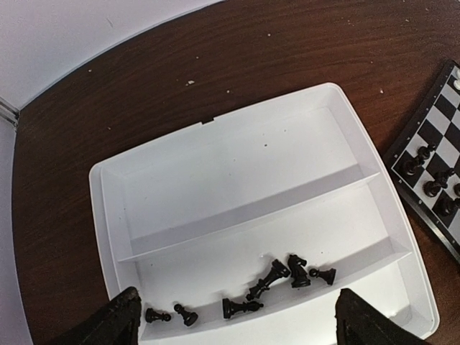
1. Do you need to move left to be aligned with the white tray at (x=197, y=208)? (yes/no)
yes
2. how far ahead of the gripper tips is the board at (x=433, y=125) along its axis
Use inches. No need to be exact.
Roughly 7 in ahead of the tips.
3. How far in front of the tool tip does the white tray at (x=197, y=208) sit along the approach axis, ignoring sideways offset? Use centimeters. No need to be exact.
That'd be 14 cm.
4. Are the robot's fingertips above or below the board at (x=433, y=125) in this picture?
In the picture, the robot's fingertips are below the board at (x=433, y=125).
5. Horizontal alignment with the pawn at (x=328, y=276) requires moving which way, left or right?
For the pawn at (x=328, y=276), it's right.
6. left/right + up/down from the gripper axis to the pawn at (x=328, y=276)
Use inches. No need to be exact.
Move 3 in right and 3 in down.
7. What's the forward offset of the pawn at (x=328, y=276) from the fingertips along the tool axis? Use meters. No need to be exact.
The pawn at (x=328, y=276) is 0.08 m ahead.
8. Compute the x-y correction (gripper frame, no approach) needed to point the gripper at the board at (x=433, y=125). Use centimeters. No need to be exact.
Go 24 cm right and 6 cm up.
